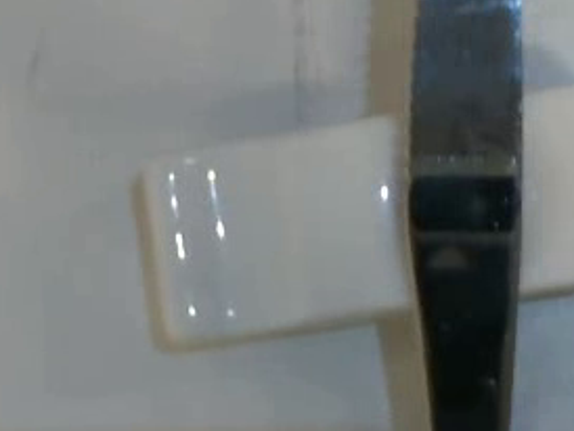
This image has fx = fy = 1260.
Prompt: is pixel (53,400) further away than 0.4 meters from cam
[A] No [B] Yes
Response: [A] No

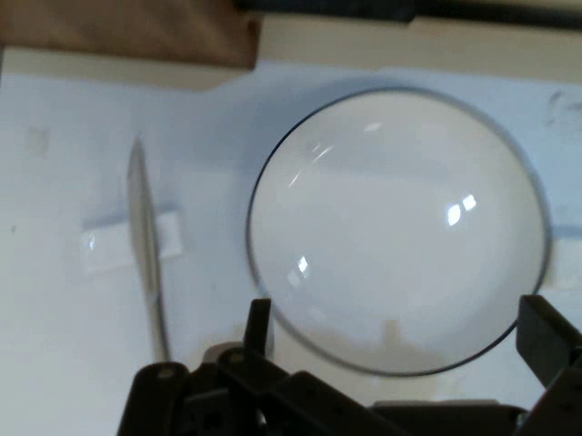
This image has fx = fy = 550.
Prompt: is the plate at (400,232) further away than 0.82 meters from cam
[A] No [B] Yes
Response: [A] No

